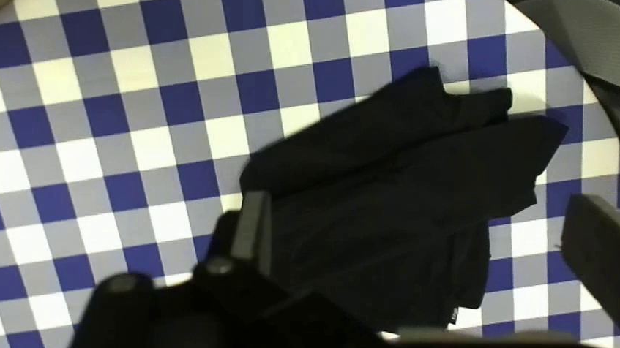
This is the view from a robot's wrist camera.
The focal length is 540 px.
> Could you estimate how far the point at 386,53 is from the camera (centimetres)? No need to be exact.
Close to 57 cm.
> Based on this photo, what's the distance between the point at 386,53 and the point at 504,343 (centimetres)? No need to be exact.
50 cm
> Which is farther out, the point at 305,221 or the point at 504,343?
The point at 305,221 sits farther back.
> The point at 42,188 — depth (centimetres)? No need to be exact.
Approximately 62 cm.
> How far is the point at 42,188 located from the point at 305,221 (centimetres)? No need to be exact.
It comes to 30 cm.
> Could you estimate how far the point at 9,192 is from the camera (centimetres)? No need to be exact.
It's 62 cm away.
